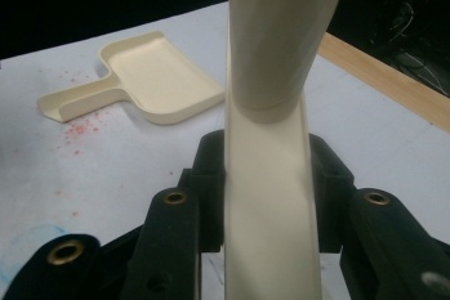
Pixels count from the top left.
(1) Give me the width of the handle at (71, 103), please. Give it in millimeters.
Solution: 31
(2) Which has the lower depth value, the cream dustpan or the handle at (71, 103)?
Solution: handle
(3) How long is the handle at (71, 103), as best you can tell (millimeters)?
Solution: 84
